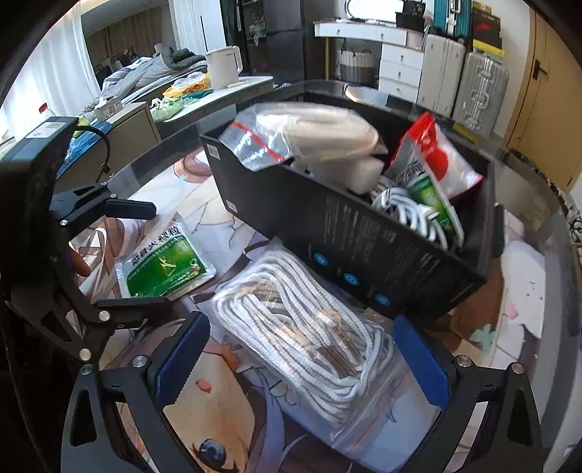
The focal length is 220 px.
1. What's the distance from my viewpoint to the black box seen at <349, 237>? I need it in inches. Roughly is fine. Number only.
4
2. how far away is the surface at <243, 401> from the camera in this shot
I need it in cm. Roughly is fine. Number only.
10
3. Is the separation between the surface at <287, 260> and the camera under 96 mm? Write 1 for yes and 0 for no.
0
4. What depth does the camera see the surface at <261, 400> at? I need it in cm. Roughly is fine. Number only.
10
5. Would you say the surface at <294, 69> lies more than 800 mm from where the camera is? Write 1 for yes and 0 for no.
1
